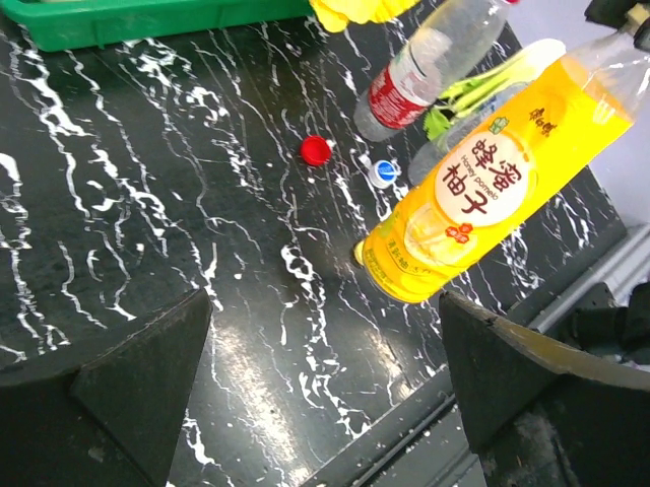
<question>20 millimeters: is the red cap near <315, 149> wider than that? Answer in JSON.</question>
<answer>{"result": true}</answer>
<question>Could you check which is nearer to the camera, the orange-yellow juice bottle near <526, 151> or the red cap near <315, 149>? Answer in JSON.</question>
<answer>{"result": "orange-yellow juice bottle"}</answer>
